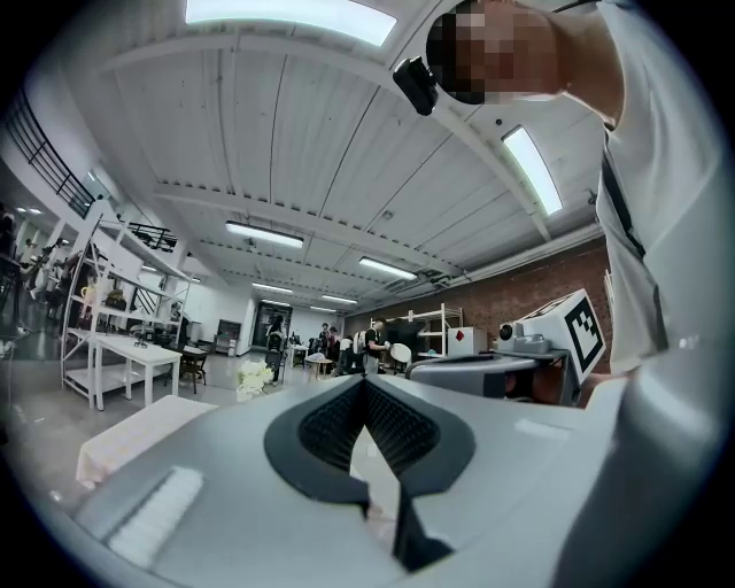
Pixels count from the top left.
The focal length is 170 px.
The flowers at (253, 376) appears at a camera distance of 479mm.
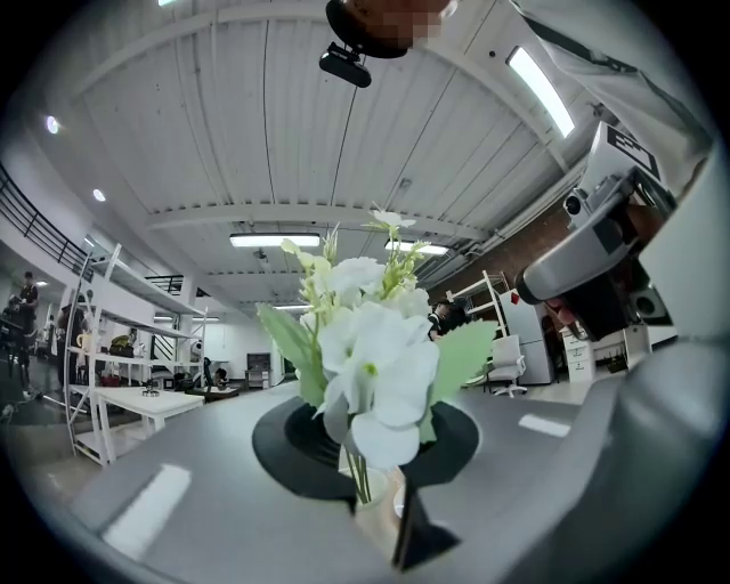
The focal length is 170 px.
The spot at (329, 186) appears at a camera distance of 1872mm.
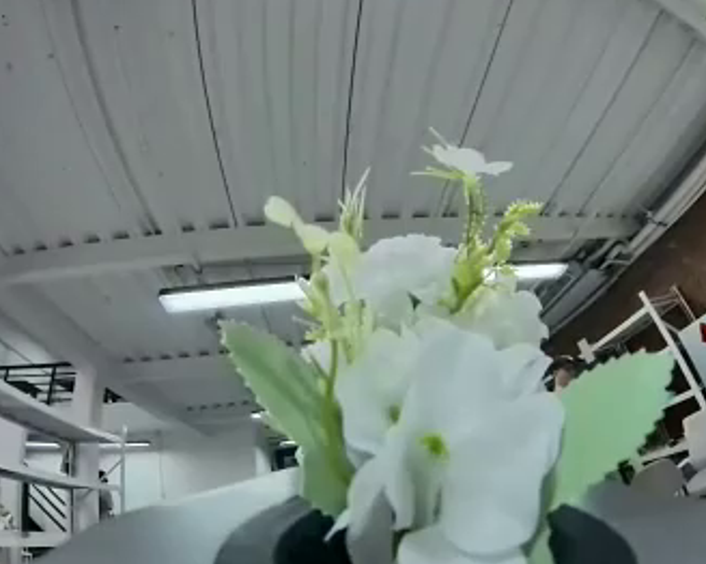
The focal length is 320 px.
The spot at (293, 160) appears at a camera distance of 1931mm.
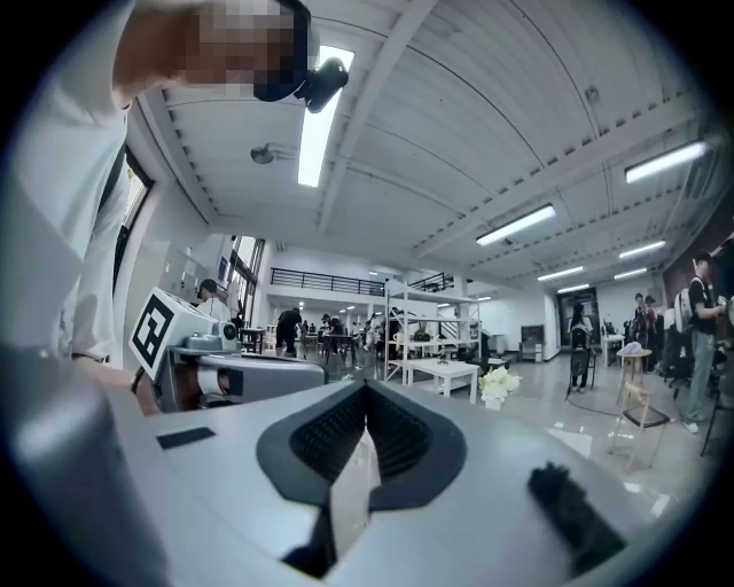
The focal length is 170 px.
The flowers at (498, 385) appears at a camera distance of 421mm.
